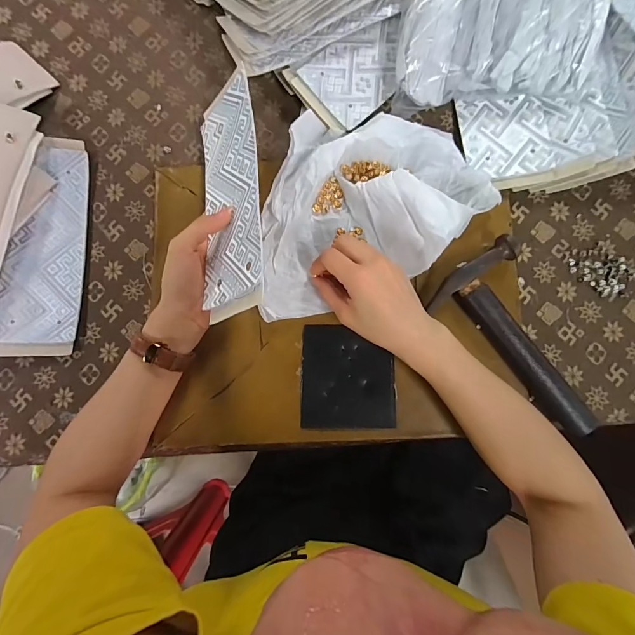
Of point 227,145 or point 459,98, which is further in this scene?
point 459,98

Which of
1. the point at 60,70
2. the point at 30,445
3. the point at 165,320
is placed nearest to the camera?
the point at 165,320

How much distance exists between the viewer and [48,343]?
388mm

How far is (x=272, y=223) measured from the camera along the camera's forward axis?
383 mm

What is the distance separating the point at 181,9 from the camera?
1.441 feet

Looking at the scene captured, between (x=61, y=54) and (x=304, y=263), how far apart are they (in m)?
0.398

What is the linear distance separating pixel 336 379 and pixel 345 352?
3.0 centimetres

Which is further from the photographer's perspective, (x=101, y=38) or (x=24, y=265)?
(x=101, y=38)

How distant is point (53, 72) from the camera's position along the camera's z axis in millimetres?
429

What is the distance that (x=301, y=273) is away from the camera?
0.392m

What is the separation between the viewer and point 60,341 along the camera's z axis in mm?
388

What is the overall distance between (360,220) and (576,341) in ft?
0.903

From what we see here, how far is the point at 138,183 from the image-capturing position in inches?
16.37

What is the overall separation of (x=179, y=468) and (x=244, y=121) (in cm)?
107.4

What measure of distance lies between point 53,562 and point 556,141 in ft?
1.947

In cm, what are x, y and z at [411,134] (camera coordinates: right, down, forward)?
(10.3, -19.9, 38.7)

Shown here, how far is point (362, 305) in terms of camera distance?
325 millimetres

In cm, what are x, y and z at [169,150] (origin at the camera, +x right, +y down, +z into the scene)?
(-17.5, -19.9, 42.2)

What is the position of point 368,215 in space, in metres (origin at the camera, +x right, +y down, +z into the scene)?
(0.056, -0.112, 0.388)

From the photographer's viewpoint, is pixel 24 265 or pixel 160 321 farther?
pixel 24 265

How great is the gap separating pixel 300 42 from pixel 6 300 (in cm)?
43.5

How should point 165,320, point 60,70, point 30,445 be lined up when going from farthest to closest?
point 60,70, point 30,445, point 165,320

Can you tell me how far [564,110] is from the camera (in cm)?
39.5
